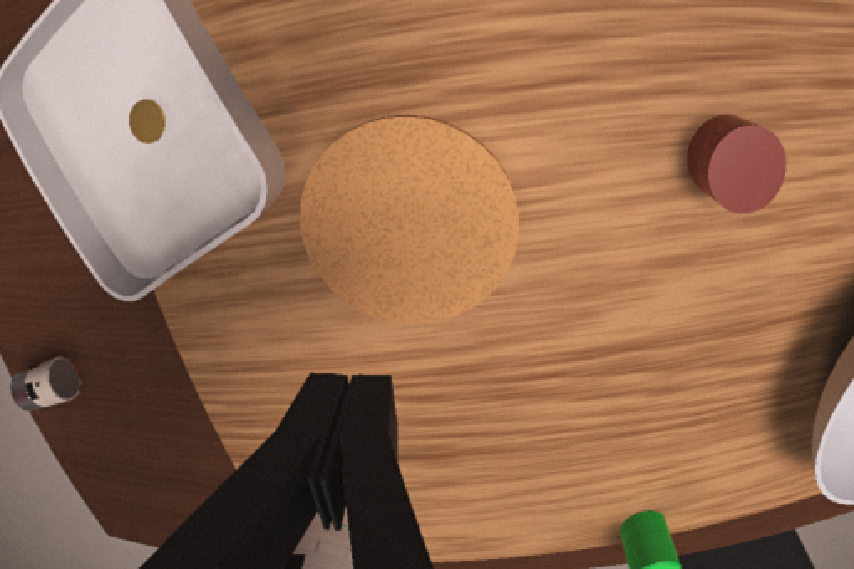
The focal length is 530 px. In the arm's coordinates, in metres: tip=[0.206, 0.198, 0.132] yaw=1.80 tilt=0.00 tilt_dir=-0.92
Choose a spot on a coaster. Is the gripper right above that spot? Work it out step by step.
Coaster: at (409, 220)
Going straight down, the gripper lands at: (410, 222)
Offset right in the image ≈ 0.000 m
Offset up in the image ≈ 0.000 m
Image right, in the arm's axes = (cos(yaw), sin(yaw)) = (cos(1.80), sin(1.80)) = (-0.227, 0.974)
Image up, in the arm's axes = (-sin(yaw), cos(yaw)) = (-0.974, -0.227)
Move = offset right × image right + offset up × image up = 0.000 × (-0.227, 0.974) + 0.000 × (-0.974, -0.227) = (0.000, 0.000) m
New position = tip + move = (0.206, 0.198) + (0.000, 0.000) = (0.206, 0.198) m
Length of the move = √(0.000² + 0.000²) = 0.000 m
Lined up (within 0.02 m)? 0.000 < 0.02, so yes
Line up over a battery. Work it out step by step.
Battery: at (46, 384)
Going straight down, the gripper lands at: (410, 222)
Offset right in the image ≈ -0.217 m
Offset up in the image ≈ -0.084 m
Image right, in the arm's axes = (cos(yaw), sin(yaw)) = (cos(1.80), sin(1.80)) = (-0.227, 0.974)
Image up, in the arm's axes = (-sin(yaw), cos(yaw)) = (-0.974, -0.227)
Move = offset right × image right + offset up × image up = -0.217 × (-0.227, 0.974) + (-0.084) × (-0.974, -0.227) = (0.131, -0.192) m
New position = tip + move = (0.206, 0.198) + (0.131, -0.192) = (0.337, 0.006) m
Length of the move = √(0.131² + (-0.192)²) = 0.232 m
Lined up before the move (within 0.02 m)? 0.232 ≥ 0.02, so no
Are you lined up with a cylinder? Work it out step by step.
Cylinder: at (737, 163)
Going straight down, the gripper lands at: (410, 222)
Offset right in the image ≈ 0.123 m
Offset up in the image ≈ 0.029 m
Image right, in the arm's axes = (cos(yaw), sin(yaw)) = (cos(1.80), sin(1.80)) = (-0.227, 0.974)
Image up, in the arm's axes = (-sin(yaw), cos(yaw)) = (-0.974, -0.227)
Move = offset right × image right + offset up × image up = 0.123 × (-0.227, 0.974) + 0.029 × (-0.974, -0.227) = (-0.056, 0.113) m
New position = tip + move = (0.206, 0.198) + (-0.056, 0.113) = (0.150, 0.311) m
Length of the move = √((-0.056)² + 0.113²) = 0.126 m
Lined up (within 0.02 m)? 0.126 ≥ 0.02, so no
